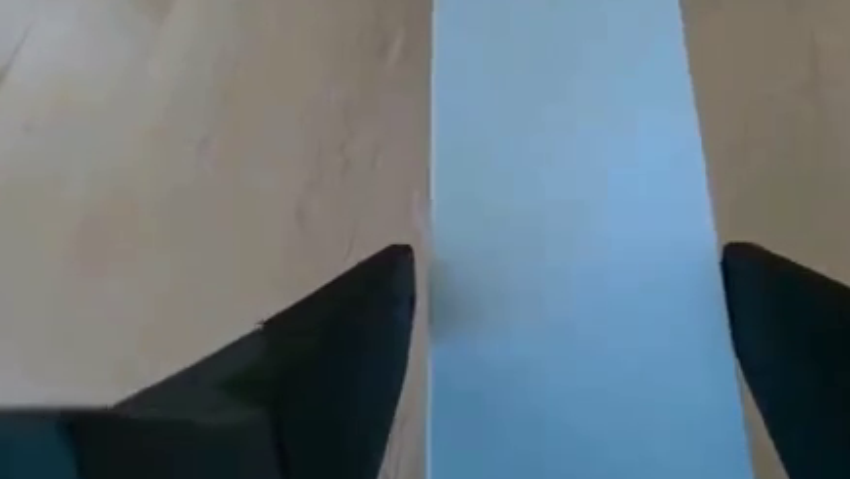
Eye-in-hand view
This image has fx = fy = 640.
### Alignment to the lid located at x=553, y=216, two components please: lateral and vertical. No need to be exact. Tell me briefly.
Shift it 0 centimetres left and 1 centimetre up.

